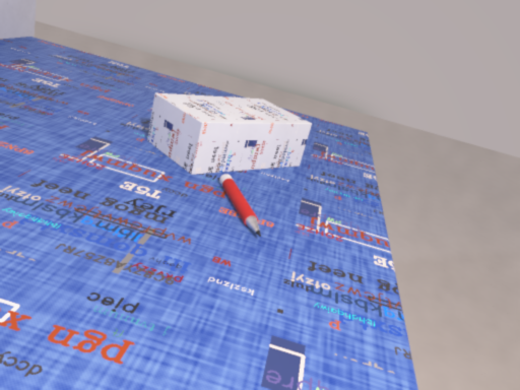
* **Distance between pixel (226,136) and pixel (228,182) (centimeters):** 6.6
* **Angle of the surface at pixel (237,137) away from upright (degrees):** 0
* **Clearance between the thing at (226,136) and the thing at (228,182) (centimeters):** 2.9
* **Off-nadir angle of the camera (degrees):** 67
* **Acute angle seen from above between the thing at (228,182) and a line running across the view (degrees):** 71
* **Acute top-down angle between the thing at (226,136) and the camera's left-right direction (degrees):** 41
